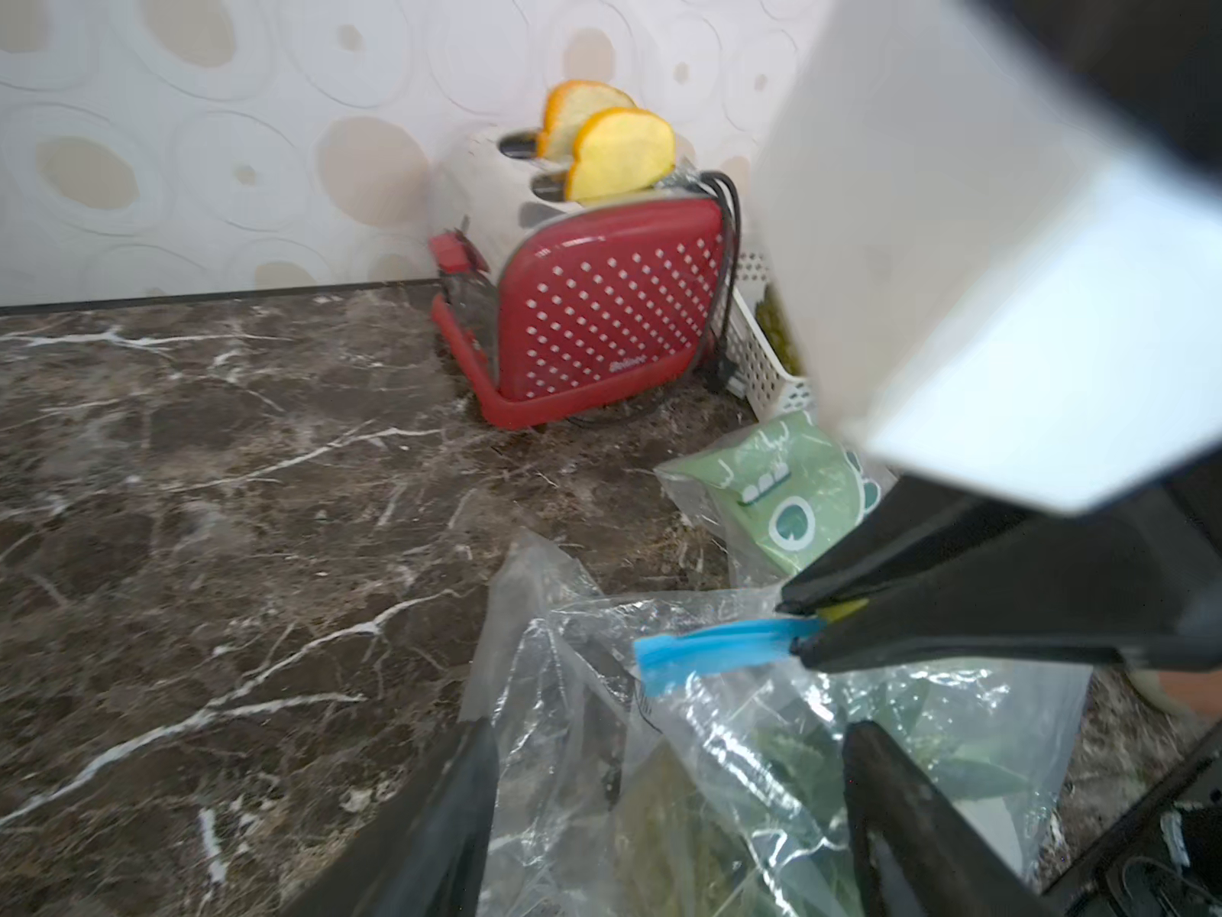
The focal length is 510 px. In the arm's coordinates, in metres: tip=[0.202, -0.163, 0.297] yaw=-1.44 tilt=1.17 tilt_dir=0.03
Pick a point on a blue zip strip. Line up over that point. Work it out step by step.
Blue zip strip: at (740, 644)
Spot straight below the gripper: (564, 865)
Offset right in the picture ≈ 0.024 m
Offset up in the picture ≈ 0.027 m
Picture right, in the arm's axes = (cos(yaw), sin(yaw)) = (cos(-1.44), sin(-1.44)) = (0.130, -0.991)
Picture up, in the arm's axes = (-sin(yaw), cos(yaw)) = (0.991, 0.130)
Move = offset right × picture right + offset up × picture up = 0.024 × (0.130, -0.991) + 0.027 × (0.991, 0.130) = (0.030, -0.020) m
Target = tip + move = (0.202, -0.163) + (0.030, -0.020) = (0.232, -0.183) m
Distance to move = √(0.030² + (-0.020)²) = 0.036 m
Lined up before the move (within 0.02 m)? 0.036 ≥ 0.02, so no
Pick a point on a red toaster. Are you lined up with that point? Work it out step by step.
Red toaster: at (572, 307)
Spot straight below the gripper: (564, 865)
Offset right in the picture ≈ -0.042 m
Offset up in the picture ≈ 0.339 m
Picture right, in the arm's axes = (cos(yaw), sin(yaw)) = (cos(-1.44), sin(-1.44)) = (0.130, -0.991)
Picture up, in the arm's axes = (-sin(yaw), cos(yaw)) = (0.991, 0.130)
Move = offset right × picture right + offset up × picture up = -0.042 × (0.130, -0.991) + 0.339 × (0.991, 0.130) = (0.330, 0.086) m
Target = tip + move = (0.202, -0.163) + (0.330, 0.086) = (0.532, -0.077) m
Distance to move = √(0.330² + 0.086²) = 0.341 m
Lined up (within 0.02 m)? 0.341 ≥ 0.02, so no
